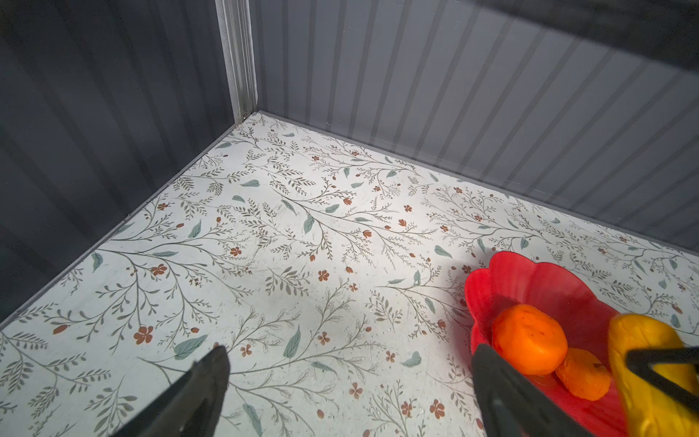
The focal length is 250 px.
[request] Trimming one side off the image so that the red scalloped fruit bowl at (518, 281) stays in, which side goes, the left or right?
[reply] Left.
[request] Suppose the image is cut in two down the middle and only the left piece is saved. Is the part of the red scalloped fruit bowl at (518, 281) in the saved piece?
[reply] No.
